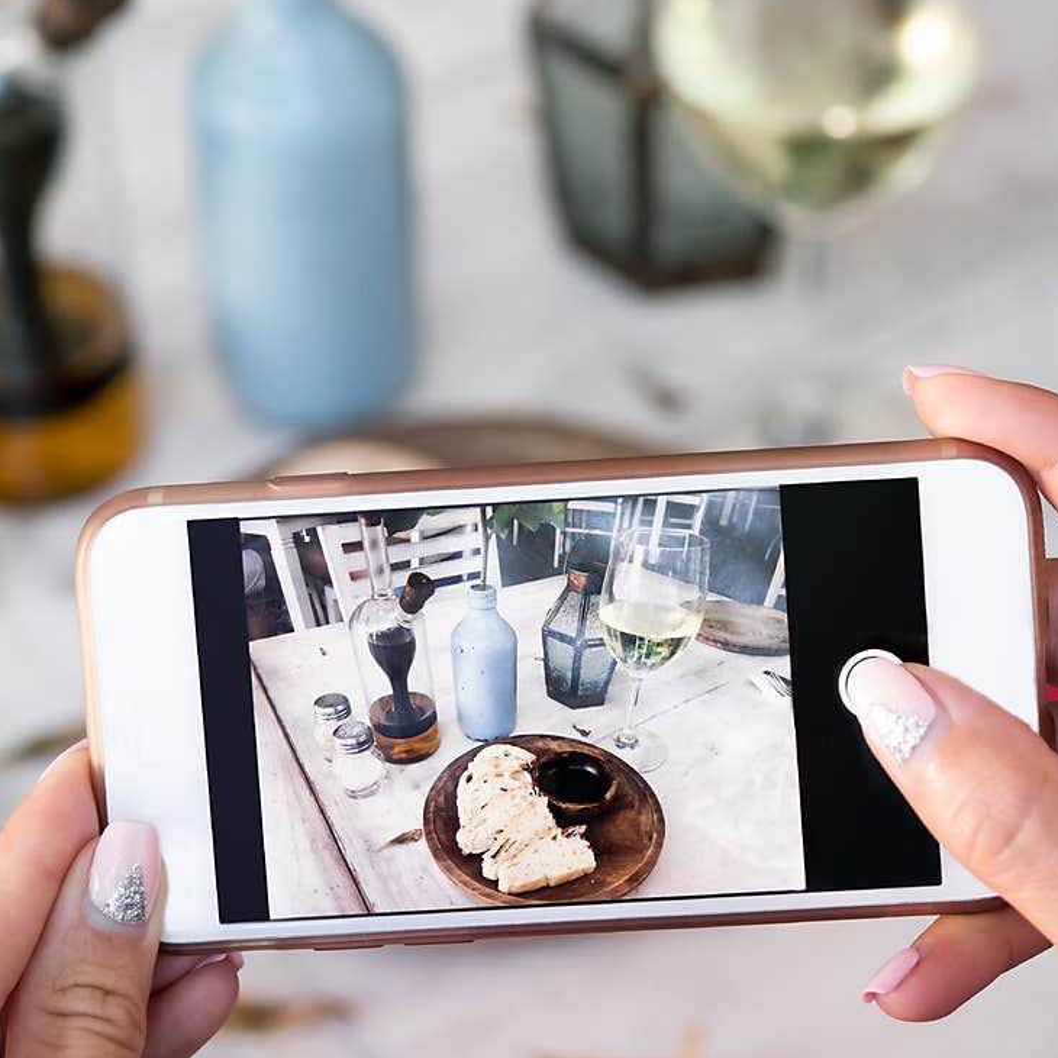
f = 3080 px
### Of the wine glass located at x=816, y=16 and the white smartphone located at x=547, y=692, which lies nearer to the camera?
the white smartphone

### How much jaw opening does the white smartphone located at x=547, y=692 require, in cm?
7.8 centimeters

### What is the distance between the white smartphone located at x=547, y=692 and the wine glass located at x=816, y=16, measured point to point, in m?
0.265 meters

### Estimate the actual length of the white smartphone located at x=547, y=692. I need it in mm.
163 millimeters

